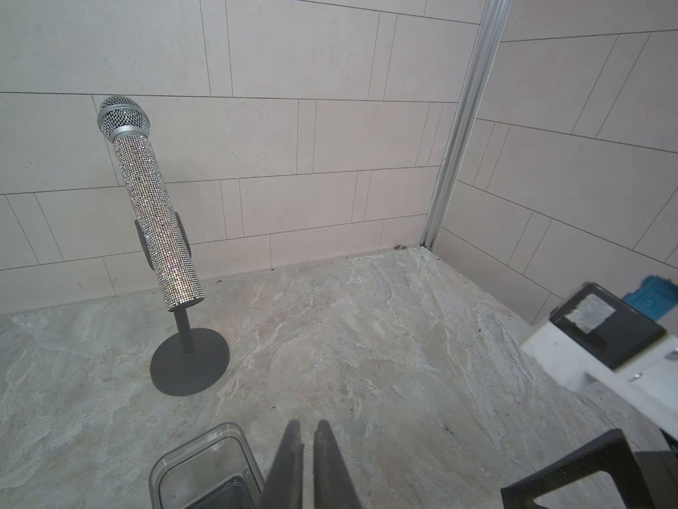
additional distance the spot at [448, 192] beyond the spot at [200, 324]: 283 mm
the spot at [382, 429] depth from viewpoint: 359 mm
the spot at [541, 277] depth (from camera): 595 mm
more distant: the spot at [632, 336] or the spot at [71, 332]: the spot at [71, 332]
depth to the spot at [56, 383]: 347 mm
